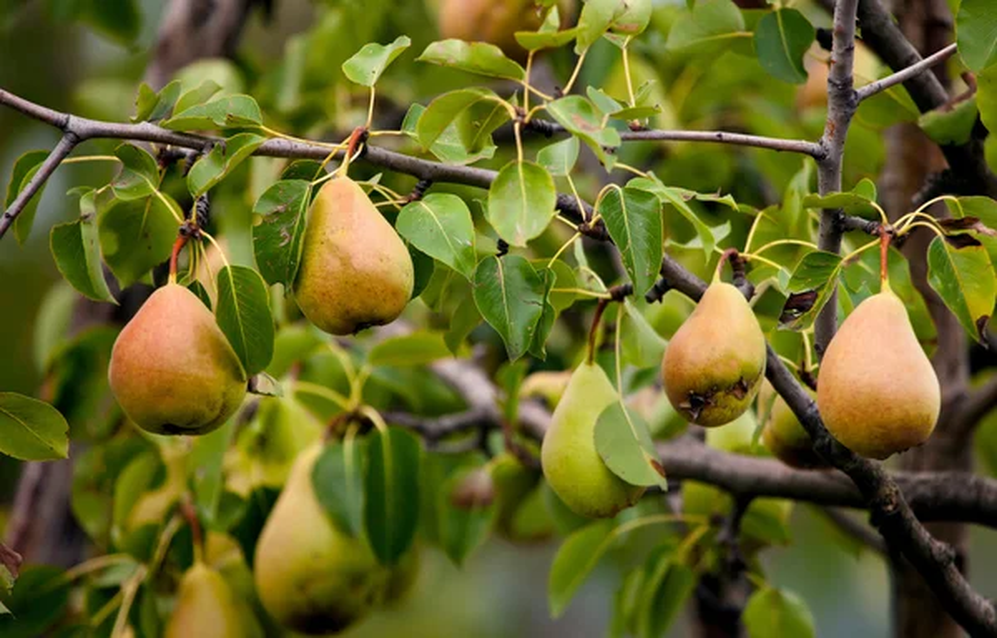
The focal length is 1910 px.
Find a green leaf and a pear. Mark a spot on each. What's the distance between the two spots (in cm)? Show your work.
Green leaf: at (391, 492), depth ≈ 102.3 cm
Pear: at (313, 562), depth ≈ 99.1 cm
Offset in the image plane ≈ 5.1 cm
Depth offset = 102.3 − 99.1 = 3.2 cm
Total distance = √(offset in the image plane² + depth offset²) = √(5.1² + 3.2²) = 6.0 cm
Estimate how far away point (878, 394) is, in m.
0.740
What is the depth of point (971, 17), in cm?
78.4
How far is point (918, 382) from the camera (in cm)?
74.3
